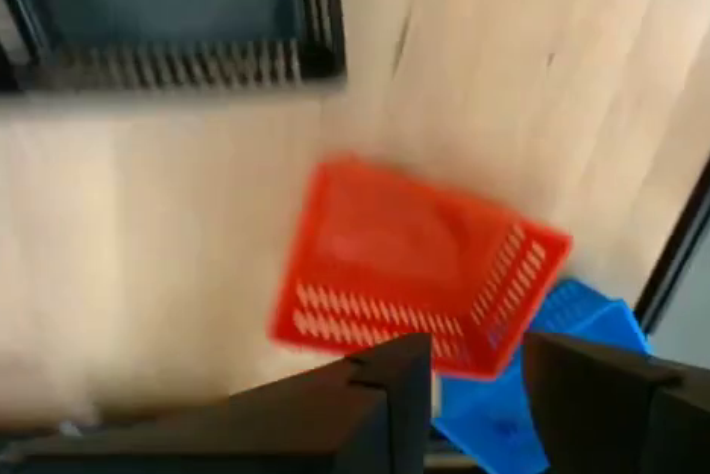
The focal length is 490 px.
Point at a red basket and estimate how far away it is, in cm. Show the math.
Location: (420, 260)
Endpoints: (294, 242), (534, 308)
Apparent size = √((534 − 294)² + (308 − 242)²) = 249 px
Physical size ≈ 15.6 cm
Distance from the camera = focal length × physical size / apparent size = 490 × 15.6 / 249 = 30.7 cm
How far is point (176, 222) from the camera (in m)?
0.286
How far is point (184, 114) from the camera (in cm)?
26.0
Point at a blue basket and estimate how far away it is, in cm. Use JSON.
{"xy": [486, 424], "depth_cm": 38.8}
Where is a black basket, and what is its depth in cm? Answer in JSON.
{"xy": [26, 43], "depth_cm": 22.3}
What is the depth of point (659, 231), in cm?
38.3
